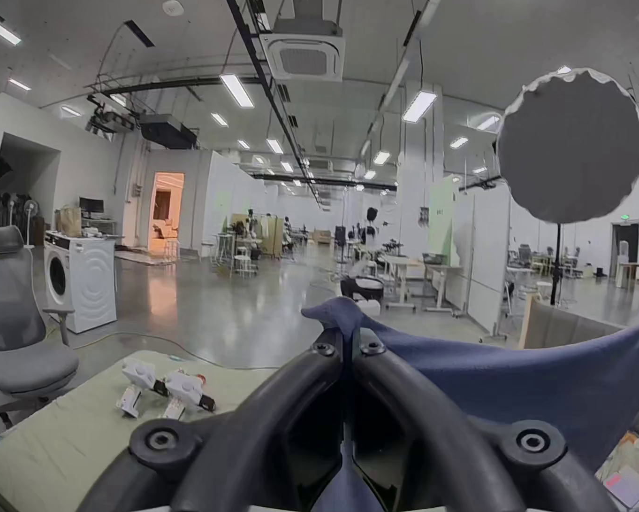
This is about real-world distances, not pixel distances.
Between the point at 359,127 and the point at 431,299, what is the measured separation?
6350 mm

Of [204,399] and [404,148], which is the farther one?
[404,148]

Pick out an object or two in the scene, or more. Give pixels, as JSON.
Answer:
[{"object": "table", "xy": [42, 438]}]

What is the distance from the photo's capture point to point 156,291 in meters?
3.760

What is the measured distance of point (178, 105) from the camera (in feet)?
20.970

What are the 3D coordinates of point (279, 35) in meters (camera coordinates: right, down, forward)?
(-0.547, -2.510, 2.343)

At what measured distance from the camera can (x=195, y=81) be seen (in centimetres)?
409.7

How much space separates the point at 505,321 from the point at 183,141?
8.410m

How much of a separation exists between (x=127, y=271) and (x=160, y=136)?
3.816 m

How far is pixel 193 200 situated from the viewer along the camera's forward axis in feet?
22.765

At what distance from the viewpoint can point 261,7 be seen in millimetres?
3502

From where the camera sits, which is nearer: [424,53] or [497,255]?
[497,255]

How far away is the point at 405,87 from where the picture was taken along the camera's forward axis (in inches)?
222.58

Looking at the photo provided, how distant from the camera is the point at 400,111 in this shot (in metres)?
6.377

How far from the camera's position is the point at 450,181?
3817 millimetres

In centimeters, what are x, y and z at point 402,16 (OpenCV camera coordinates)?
(146.8, -444.4, 339.5)

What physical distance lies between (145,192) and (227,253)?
3351 mm

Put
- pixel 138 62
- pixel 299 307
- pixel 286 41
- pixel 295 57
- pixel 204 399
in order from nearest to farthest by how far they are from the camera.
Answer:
pixel 204 399, pixel 286 41, pixel 295 57, pixel 299 307, pixel 138 62
